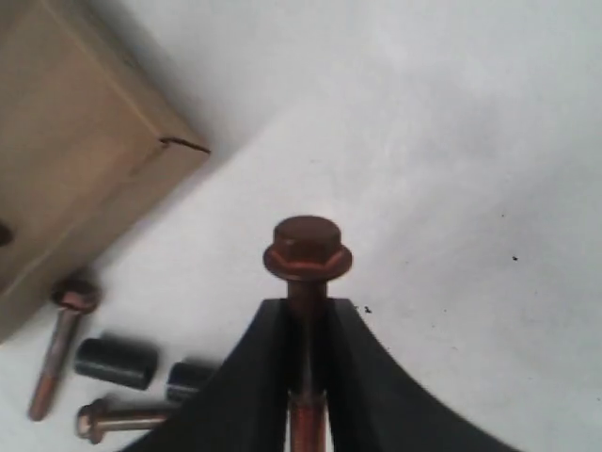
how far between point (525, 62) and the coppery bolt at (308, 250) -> Approximately 6.3 in.
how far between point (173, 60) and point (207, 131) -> Approximately 1.4 in.
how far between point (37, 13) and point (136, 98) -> Approximately 3.4 in.
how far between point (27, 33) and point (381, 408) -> Approximately 9.1 in.
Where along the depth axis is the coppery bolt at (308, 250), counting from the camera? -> About 3.8 in.
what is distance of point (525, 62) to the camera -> Estimated at 8.0 in.
